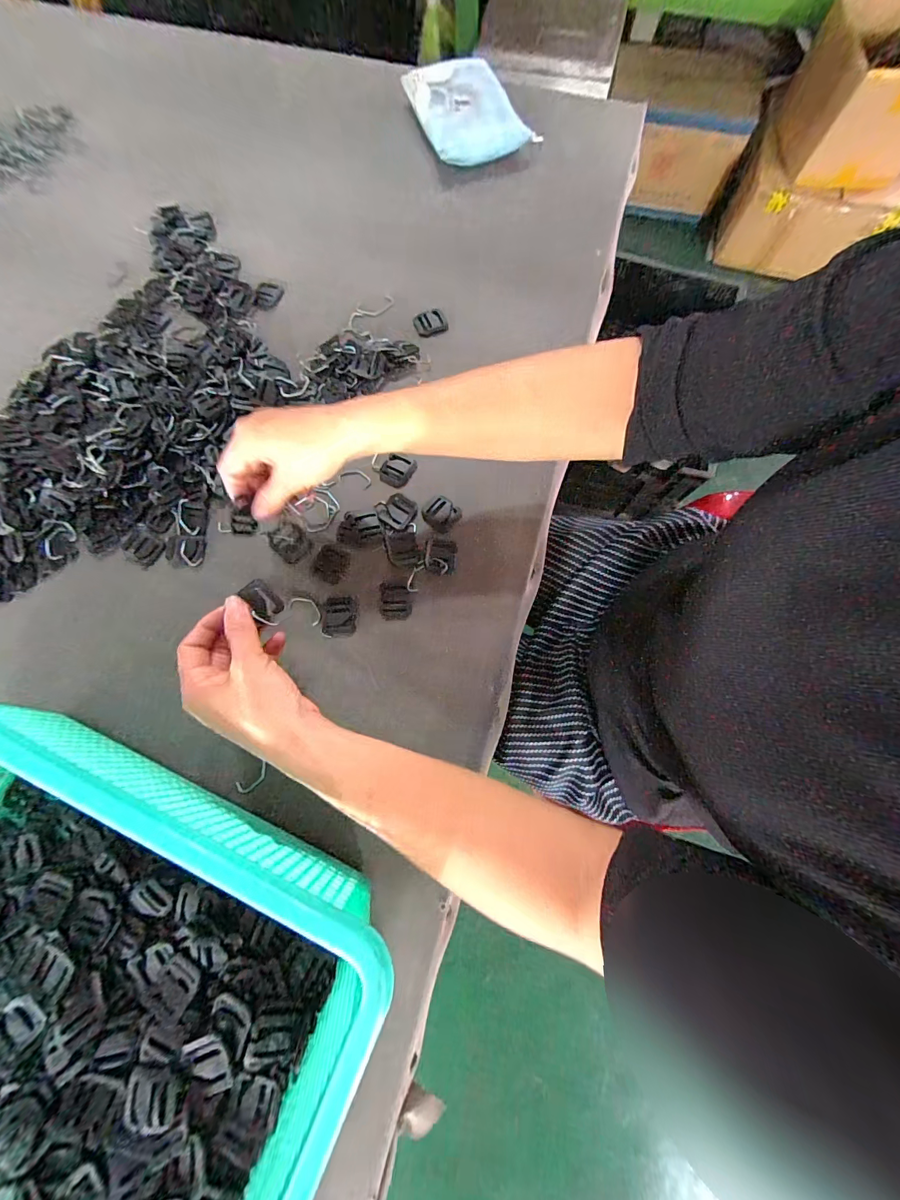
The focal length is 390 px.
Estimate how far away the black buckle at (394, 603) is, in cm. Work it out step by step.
Endpoints: (396, 582), (396, 621)
Physical span ≈ 3.6 cm
Span in the image = 621 - 582 = 39 px
Depth = focal length · physical span / span in the image = 390 · 3.6 / 39 = 36.0 cm
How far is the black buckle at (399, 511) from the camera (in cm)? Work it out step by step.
Endpoints: (375, 511), (418, 511)
Physical span ≈ 4.2 cm
Span in the image = 418 - 375 = 43 px
Depth = focal length · physical span / span in the image = 390 · 4.2 / 43 = 38.1 cm
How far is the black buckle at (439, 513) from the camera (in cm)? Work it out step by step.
Endpoints: (427, 503), (452, 526)
Physical span ≈ 3.4 cm
Span in the image = √((452 - 427)² + (526 - 503)²) = 34 px
Depth = focal length · physical span / span in the image = 390 · 3.4 / 34 = 39.0 cm
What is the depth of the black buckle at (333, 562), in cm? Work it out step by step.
Endpoints: (340, 547), (321, 581)
Physical span ≈ 3.7 cm
Span in the image = √((340 - 321)² + (581 - 547)²) = 39 px
Depth = focal length · physical span / span in the image = 390 · 3.7 / 39 = 37.0 cm
